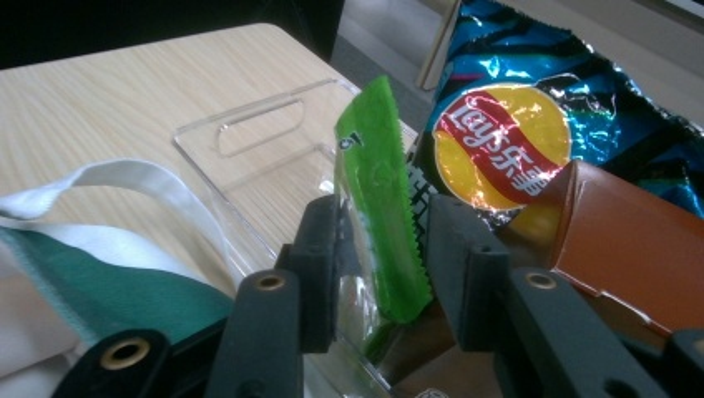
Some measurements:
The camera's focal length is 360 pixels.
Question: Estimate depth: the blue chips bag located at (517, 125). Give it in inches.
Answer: 6.1

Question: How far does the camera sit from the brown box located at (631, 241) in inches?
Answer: 3.4

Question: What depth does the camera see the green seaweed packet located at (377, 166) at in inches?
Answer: 5.5

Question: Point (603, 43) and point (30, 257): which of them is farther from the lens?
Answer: point (603, 43)

